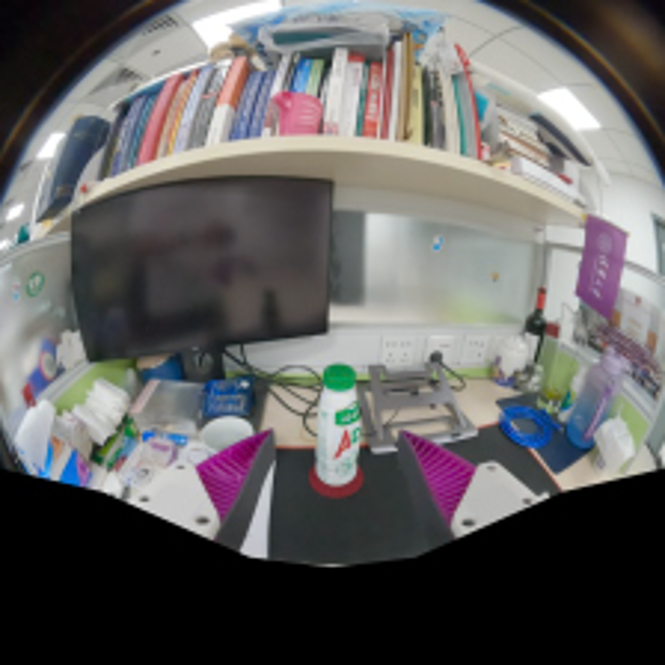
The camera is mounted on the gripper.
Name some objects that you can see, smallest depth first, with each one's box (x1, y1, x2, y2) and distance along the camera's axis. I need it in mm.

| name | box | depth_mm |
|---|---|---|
| white bottle | [315, 365, 362, 487] | 312 |
| red round coaster | [309, 466, 365, 499] | 345 |
| white cup | [199, 416, 252, 451] | 354 |
| black monitor | [71, 178, 332, 362] | 386 |
| blue cable coil | [499, 407, 561, 448] | 483 |
| wine bottle | [522, 288, 546, 362] | 577 |

